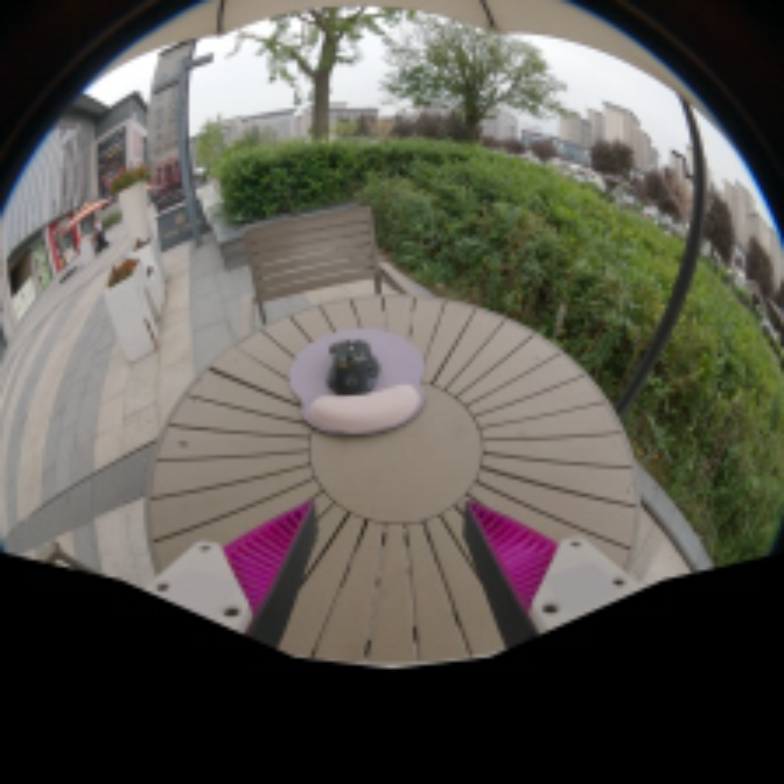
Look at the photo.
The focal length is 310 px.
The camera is 36.6cm above the tabletop.
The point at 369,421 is 1.6cm above the tabletop.
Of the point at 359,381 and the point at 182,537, the point at 359,381 is higher.
